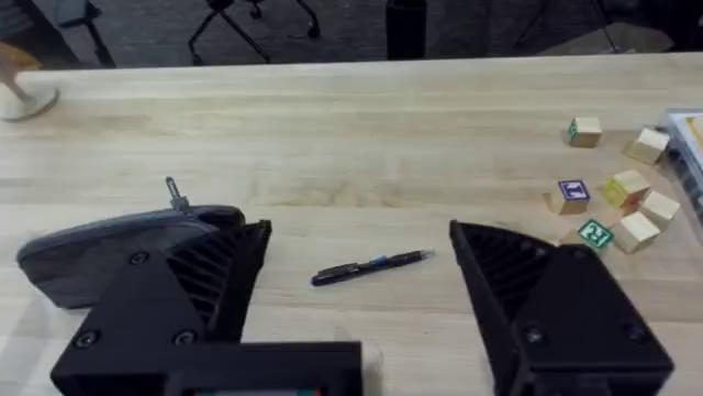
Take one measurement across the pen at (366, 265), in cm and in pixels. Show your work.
Physical span ≈ 14.2 cm
Endpoints: (311, 280), (430, 250)
Span in pixels = sqrt((430 - 311)^2 + (280 - 250)^2) = 123 px
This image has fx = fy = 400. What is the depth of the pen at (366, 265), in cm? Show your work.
Depth = focal length * physical span / span in pixels = 400 * 14.2 / 123 = 46.2 cm
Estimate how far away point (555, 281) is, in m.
0.125
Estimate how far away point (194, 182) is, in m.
0.573
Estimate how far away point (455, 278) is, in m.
0.451
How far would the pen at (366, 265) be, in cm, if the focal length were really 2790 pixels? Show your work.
Depth = focal length * physical span / span in pixels = 2790 * 14.2 / 123 = 322.1 cm
